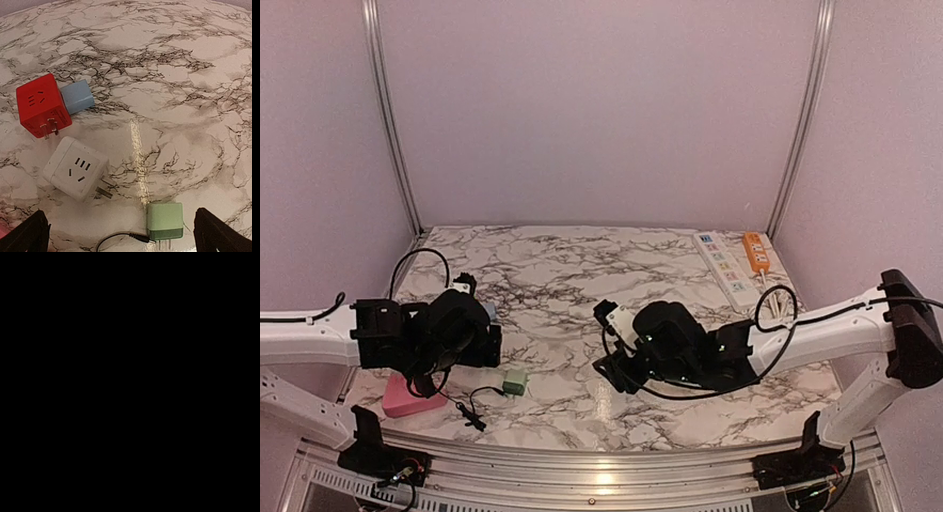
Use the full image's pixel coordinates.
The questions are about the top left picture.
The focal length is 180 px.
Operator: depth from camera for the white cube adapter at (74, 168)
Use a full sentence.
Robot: From the lens, the white cube adapter at (74, 168) is about 0.174 m away.
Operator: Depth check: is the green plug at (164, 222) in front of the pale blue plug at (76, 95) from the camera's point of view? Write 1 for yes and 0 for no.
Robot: 1
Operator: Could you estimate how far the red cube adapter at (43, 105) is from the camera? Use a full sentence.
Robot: The camera's distance to the red cube adapter at (43, 105) comes out to 0.200 m.
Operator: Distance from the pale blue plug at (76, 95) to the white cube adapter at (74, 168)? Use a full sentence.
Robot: A string stretched from the white cube adapter at (74, 168) to the pale blue plug at (76, 95) would measure 0.113 m.
